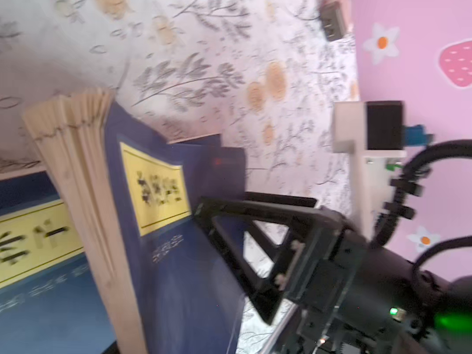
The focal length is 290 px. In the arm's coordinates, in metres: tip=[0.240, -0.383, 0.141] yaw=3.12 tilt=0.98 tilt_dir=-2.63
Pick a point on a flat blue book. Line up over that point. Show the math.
Flat blue book: pixel (17, 315)
Spot straight below the gripper: (84, 270)
Error right in the image ≈ -0.033 m
Error up in the image ≈ -0.011 m
Image right, in the arm's axes = (cos(yaw), sin(yaw)) = (cos(3.12), sin(3.12)) = (-1.000, 0.022)
Image up, in the arm's axes = (-sin(yaw), cos(yaw)) = (-0.022, -1.000)
Move = error right · image right + error up · image up = -0.033 · (-1.000, 0.022) + (-0.011) · (-0.022, -1.000) = (0.033, 0.010) m
Goal = tip + move = (0.240, -0.383) + (0.033, 0.010) = (0.273, -0.373) m
Distance to move = √(0.033² + 0.010²) = 0.034 m
Already lined up (within 0.02 m)? 0.034 ≥ 0.02, so no
